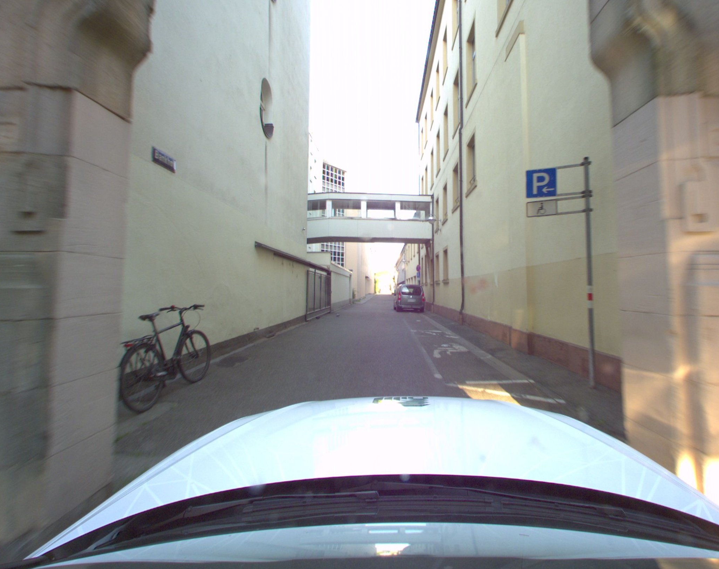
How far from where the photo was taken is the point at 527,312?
646 cm

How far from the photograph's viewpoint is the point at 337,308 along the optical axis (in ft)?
74.0

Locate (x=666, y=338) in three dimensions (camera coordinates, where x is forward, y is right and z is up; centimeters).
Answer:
(177, 176, -31)

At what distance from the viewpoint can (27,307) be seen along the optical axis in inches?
78.0

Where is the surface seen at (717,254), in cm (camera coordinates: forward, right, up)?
(176, 210, 17)

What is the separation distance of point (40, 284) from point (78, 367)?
49 cm

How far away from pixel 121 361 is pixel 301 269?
34.4ft

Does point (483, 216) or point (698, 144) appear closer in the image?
point (698, 144)

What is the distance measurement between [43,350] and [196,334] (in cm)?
339

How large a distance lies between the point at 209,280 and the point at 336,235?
14.7 m

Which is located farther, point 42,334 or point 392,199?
point 392,199

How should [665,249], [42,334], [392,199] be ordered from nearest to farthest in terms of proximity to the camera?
[665,249]
[42,334]
[392,199]

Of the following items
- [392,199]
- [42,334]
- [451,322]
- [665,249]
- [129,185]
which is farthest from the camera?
[392,199]

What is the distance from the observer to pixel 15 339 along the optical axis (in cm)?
197

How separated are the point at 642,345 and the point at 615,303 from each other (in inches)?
13.0

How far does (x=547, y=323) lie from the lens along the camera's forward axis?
585cm

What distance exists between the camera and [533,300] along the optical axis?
20.9 feet

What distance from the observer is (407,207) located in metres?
22.4

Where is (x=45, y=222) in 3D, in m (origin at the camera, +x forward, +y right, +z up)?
(2.06, -1.70, 0.34)

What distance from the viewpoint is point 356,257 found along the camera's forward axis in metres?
38.1

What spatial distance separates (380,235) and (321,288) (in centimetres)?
593

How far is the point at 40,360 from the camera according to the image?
2.00 meters

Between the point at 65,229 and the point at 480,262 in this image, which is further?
the point at 480,262
